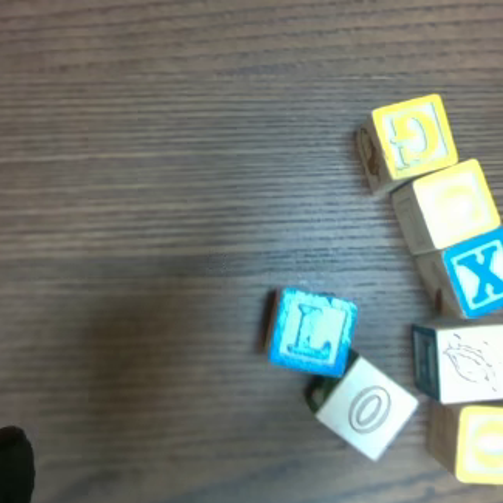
**Question:** To bring the yellow-faced wooden cube near x=404, y=140 and the gripper together by moving only the yellow-faced wooden cube near x=404, y=140, which way should it go in the camera view: right or left?
**Answer:** left

**Question:** Suppose the yellow-faced wooden cube near x=404, y=140 moved straight down the image without any sideways drift. Would it end up in the right half of the frame?
**Answer:** yes

